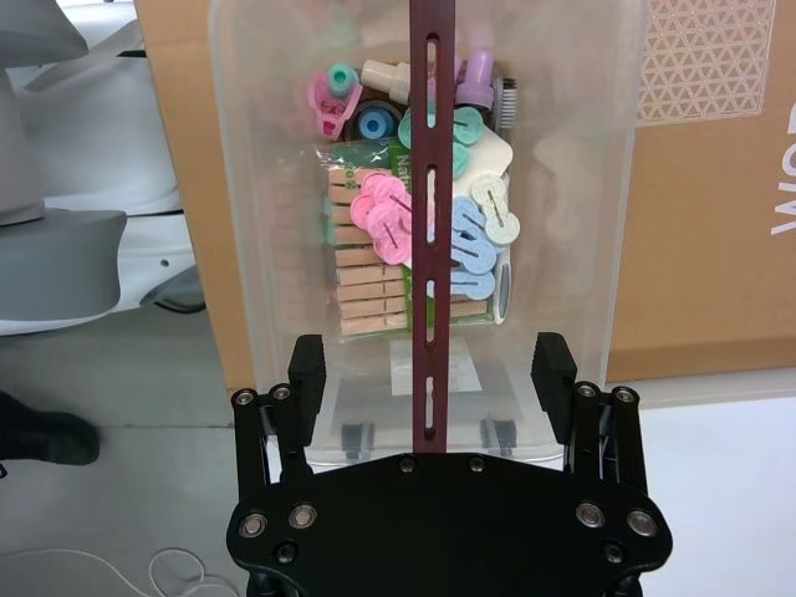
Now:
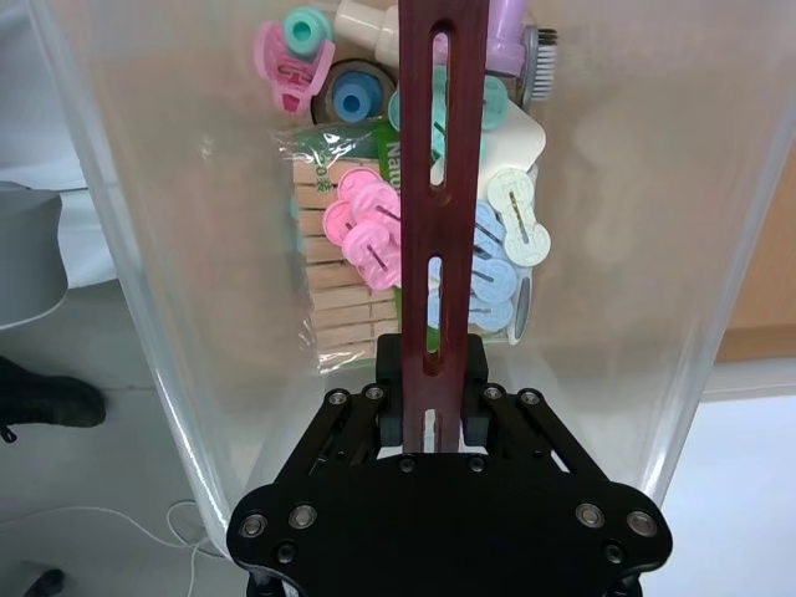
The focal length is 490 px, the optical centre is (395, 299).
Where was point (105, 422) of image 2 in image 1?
[97, 460]
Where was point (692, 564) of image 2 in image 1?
[677, 569]
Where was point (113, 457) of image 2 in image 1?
[101, 498]
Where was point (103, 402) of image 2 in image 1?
[98, 440]
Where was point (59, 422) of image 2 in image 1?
[51, 459]
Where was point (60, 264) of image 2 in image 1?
[115, 276]
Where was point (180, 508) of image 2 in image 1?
[165, 556]
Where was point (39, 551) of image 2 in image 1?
out of view
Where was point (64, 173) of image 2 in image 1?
[114, 203]
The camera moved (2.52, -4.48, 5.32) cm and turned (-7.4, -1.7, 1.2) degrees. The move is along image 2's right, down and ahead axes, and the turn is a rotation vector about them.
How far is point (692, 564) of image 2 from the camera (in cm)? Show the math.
Same point in image 1: (677, 569)
Lens distortion: small
With the camera's turn undone = (677, 569) rotated by (7.4, 1.7, -1.2) degrees = (684, 490)
Shift in y = 490 − 564 = -74 px
Pixels from centre = 490 − 299 = 191 px
Depth = (focal length × move down − pixels from centre × move ahead) ÷ shift = (490 × (-4.48) − 191 × 5.32) ÷ (-74) = (-2195.2 − 1016.12) ÷ (-74) = -3211.32 ÷ (-74) = 43.4 cm
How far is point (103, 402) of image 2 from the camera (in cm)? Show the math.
Same point in image 1: (98, 440)
Lens distortion: small
With the camera's turn undone = (98, 440) rotated by (7.4, 1.7, -1.2) degrees = (128, 377)
Shift in x = 128 − 103 = 25 px
Pixels from centre = 128 − 395 = -267 px
Depth = (focal length × move right − pixels from centre × move ahead) ÷ shift = (490 × 2.52 − (-267) × 5.32) ÷ 25 = (1234.8 − (-1420.44)) ÷ 25 = 2655.24 ÷ 25 = 106.2 cm
